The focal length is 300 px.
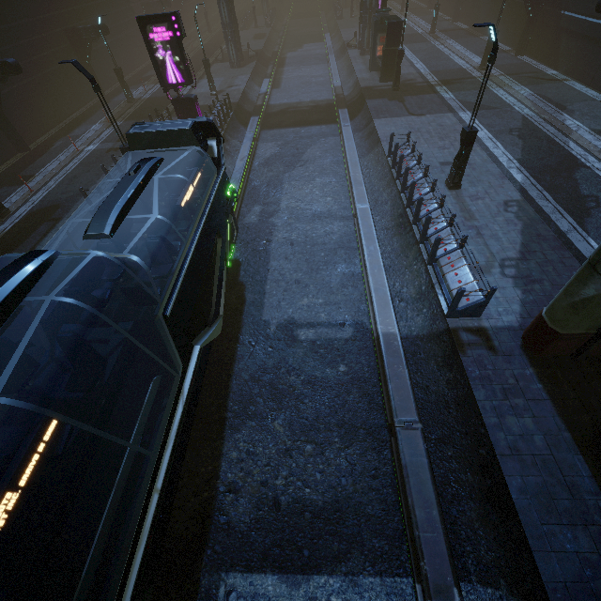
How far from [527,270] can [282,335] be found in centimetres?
866

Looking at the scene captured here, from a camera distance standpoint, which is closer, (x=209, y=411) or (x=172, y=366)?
(x=172, y=366)

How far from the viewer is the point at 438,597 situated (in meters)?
5.64

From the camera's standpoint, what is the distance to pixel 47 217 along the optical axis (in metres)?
15.1

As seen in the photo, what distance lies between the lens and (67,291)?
20.2 ft

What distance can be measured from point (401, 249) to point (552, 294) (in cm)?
515

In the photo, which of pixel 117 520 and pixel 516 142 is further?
pixel 516 142

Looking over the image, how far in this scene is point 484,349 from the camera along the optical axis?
8.45 metres

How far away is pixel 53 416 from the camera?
3.63m

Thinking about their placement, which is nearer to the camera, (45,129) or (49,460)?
(49,460)

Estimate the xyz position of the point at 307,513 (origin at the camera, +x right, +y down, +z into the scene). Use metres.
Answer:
(0.17, 5.13, 7.25)

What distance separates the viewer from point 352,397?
8984mm

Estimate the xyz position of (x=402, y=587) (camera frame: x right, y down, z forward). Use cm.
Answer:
(213, 601, 629)

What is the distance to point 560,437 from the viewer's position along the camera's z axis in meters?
6.89

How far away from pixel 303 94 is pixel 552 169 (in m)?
22.0

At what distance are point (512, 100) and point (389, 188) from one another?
1332 cm

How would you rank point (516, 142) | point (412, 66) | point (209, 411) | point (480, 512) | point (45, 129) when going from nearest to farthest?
point (480, 512) < point (209, 411) < point (516, 142) < point (45, 129) < point (412, 66)

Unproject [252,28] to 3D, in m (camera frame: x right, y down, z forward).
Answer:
(-7.65, -43.03, 47.56)

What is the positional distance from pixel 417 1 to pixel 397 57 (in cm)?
4767

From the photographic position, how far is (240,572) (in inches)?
262

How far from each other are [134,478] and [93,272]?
482cm

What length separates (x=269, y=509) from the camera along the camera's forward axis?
290 inches

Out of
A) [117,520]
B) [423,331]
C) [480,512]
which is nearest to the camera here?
[117,520]
